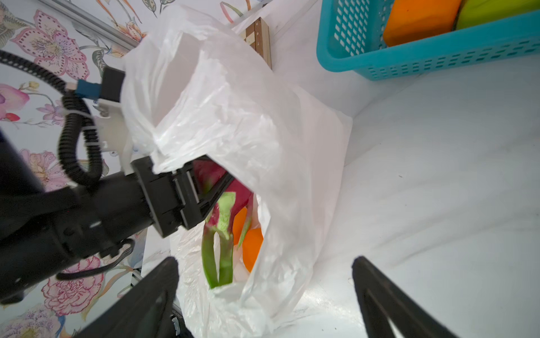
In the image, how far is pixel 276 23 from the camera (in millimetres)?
427

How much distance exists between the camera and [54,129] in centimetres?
53.9

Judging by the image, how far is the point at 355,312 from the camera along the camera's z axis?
0.812 feet

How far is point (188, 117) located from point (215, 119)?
1.7cm

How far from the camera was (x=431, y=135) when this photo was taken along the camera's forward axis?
22.9 cm

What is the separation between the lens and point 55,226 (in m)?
0.136

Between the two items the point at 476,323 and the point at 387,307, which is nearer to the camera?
the point at 387,307

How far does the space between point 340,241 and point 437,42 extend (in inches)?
9.23

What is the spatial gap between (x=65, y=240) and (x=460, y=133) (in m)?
0.385

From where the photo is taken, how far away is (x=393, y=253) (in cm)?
23.3

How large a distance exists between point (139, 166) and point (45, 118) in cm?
64.3

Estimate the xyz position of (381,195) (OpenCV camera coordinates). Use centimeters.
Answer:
(15.8, 4.5, 25.0)

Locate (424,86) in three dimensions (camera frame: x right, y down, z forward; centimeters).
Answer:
(20.7, -8.7, 24.1)

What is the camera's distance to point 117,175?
17.2cm

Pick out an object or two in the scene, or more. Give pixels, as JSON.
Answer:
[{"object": "teal basket", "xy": [438, 58]}, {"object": "magenta dragon fruit", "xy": [238, 191]}, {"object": "orange", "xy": [252, 248]}]

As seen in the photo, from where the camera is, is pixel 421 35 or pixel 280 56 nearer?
pixel 421 35

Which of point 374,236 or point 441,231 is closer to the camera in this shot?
point 441,231

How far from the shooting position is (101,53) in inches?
24.70
